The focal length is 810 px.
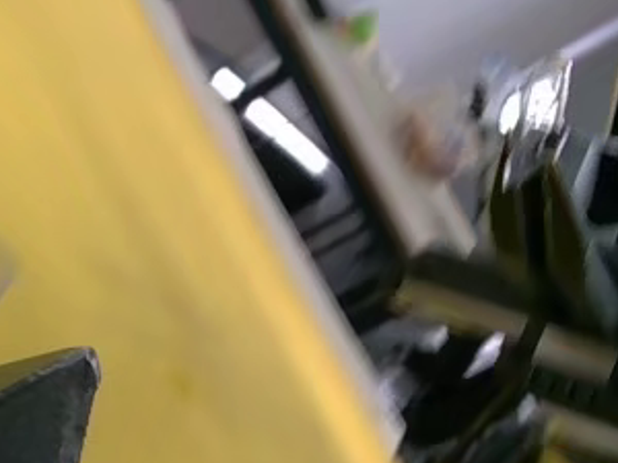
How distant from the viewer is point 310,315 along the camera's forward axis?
0.63 metres

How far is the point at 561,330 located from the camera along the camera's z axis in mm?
196

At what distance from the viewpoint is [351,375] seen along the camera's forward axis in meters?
0.64

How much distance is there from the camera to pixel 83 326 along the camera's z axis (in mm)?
331

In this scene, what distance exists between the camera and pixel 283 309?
57.9cm

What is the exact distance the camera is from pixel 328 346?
633 mm

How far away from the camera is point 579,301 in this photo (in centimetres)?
18.8

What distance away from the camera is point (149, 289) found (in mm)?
403

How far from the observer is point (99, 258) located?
376mm
